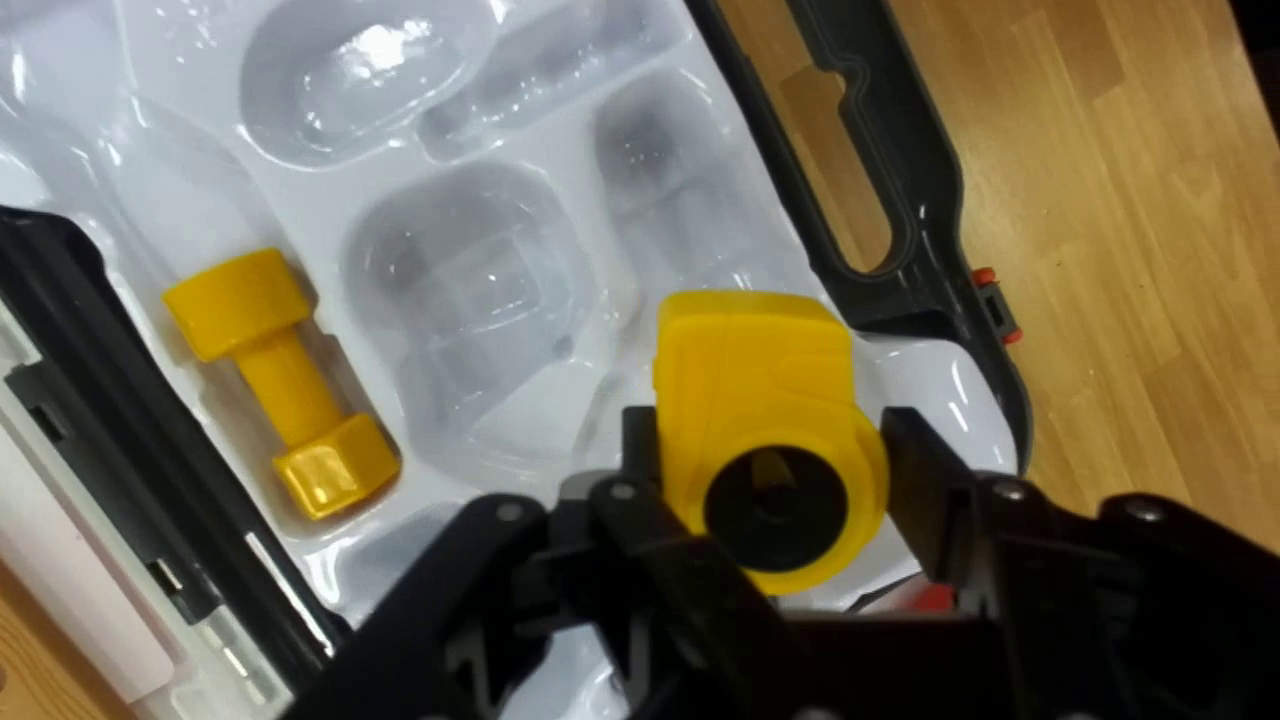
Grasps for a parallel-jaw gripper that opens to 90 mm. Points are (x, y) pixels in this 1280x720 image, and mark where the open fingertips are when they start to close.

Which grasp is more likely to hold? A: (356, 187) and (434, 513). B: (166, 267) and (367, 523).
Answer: B

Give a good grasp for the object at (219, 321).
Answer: [[230, 218], [346, 542]]

